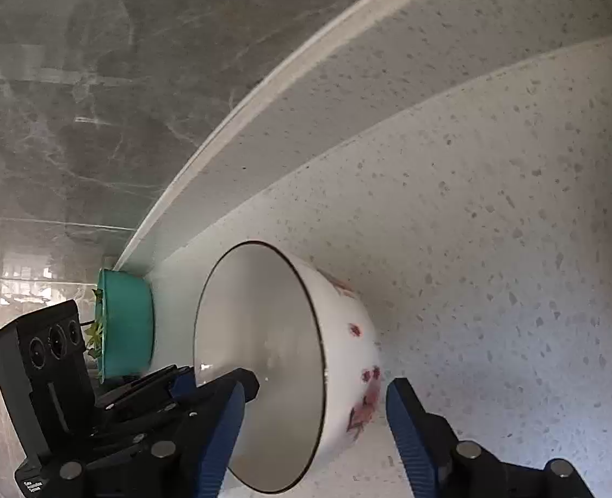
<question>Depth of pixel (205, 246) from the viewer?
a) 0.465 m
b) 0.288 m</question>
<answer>b)</answer>
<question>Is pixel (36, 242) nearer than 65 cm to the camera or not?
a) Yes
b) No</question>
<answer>a)</answer>
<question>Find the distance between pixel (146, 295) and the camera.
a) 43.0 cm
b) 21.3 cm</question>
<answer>a)</answer>
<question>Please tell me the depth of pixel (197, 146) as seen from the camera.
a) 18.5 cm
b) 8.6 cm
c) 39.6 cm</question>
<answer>a)</answer>
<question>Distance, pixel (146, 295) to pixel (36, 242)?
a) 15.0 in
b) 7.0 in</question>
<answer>b)</answer>
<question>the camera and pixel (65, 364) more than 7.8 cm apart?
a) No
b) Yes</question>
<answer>b)</answer>
